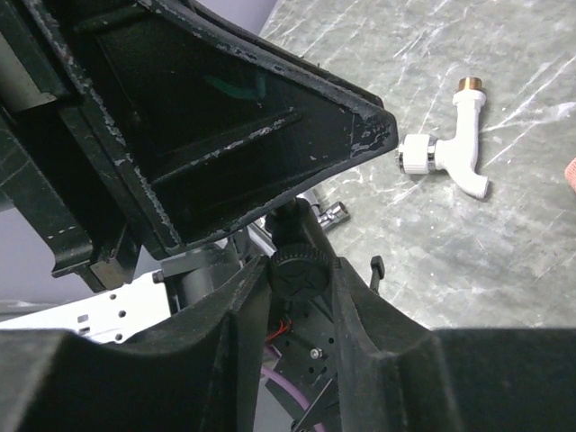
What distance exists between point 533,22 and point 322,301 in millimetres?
337

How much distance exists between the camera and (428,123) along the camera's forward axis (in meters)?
0.38

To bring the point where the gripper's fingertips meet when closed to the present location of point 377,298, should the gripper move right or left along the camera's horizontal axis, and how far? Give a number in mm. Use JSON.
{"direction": "right", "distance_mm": 18}

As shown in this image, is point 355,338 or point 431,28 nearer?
point 355,338

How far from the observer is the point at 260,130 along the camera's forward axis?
115 mm

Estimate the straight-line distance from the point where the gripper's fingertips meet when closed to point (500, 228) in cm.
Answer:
25.6

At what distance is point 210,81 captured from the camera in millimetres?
107

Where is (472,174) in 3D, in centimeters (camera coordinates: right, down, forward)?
(16.3, -3.7, 33.3)

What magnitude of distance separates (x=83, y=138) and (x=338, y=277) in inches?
2.96

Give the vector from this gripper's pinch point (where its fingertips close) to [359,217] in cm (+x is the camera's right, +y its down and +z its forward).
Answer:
(7.2, -1.7, 26.5)

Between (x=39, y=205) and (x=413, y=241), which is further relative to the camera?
(x=413, y=241)

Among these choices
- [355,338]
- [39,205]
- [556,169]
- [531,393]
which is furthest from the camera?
[556,169]

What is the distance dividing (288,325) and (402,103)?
0.27 m

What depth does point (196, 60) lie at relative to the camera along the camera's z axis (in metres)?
0.10

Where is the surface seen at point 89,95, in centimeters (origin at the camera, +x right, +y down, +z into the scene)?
(-4.4, -2.7, 9.0)

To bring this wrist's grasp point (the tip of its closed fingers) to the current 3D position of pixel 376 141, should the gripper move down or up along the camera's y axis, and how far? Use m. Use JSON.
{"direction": "up", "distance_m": 0.043}

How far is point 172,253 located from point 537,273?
30.8cm

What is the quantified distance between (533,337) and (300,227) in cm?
11.3

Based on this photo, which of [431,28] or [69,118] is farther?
[431,28]

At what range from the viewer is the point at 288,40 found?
518 millimetres

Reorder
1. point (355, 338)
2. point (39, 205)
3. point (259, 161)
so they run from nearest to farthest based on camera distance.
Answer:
1. point (355, 338)
2. point (39, 205)
3. point (259, 161)

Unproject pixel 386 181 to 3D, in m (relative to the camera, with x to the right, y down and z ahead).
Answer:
(0.103, -0.036, 0.401)

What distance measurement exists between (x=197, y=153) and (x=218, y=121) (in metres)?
0.01

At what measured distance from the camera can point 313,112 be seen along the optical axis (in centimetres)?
11.9

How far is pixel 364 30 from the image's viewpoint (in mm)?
447

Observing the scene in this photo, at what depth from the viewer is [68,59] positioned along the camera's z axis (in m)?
0.09

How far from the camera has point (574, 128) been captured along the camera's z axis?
1.004ft
